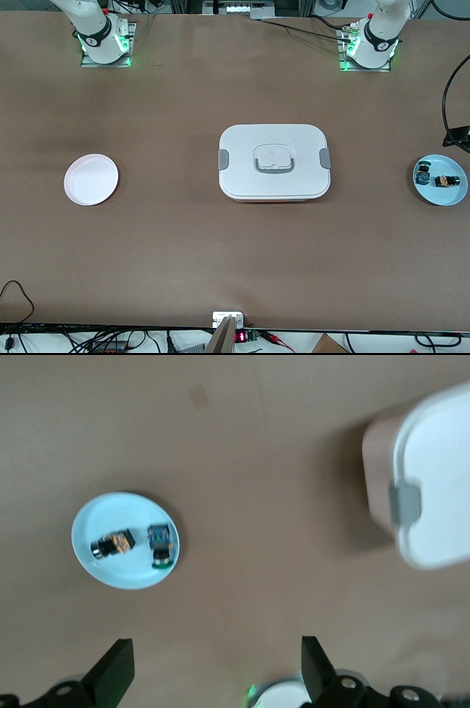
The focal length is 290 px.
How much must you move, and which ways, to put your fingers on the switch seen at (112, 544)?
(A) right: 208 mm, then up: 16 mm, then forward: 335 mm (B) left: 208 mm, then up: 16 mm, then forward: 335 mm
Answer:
B
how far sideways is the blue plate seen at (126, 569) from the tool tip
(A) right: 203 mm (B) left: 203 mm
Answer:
B
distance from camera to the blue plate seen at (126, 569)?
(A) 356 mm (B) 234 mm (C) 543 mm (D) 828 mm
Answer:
C
